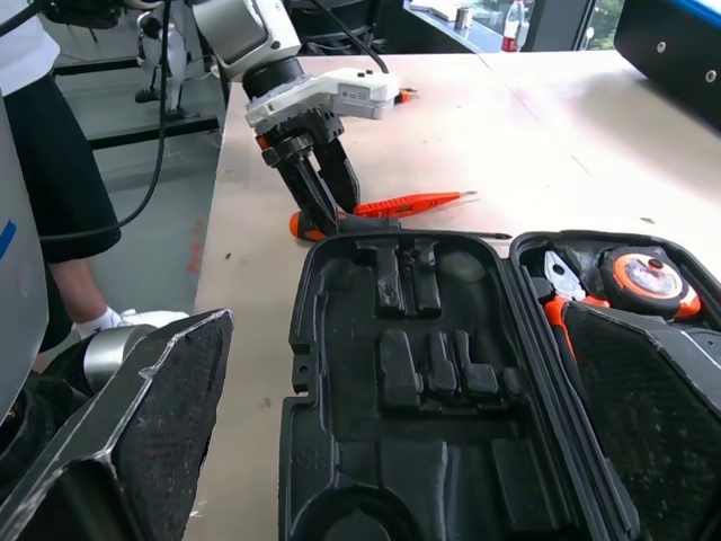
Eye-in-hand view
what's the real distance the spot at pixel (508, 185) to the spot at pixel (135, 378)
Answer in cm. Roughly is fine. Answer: 40
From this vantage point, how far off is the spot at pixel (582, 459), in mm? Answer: 210
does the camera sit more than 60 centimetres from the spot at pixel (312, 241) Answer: no
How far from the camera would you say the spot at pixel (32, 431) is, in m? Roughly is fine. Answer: 0.29
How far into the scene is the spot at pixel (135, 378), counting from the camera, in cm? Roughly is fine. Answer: 7
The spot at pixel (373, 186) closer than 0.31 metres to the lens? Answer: no
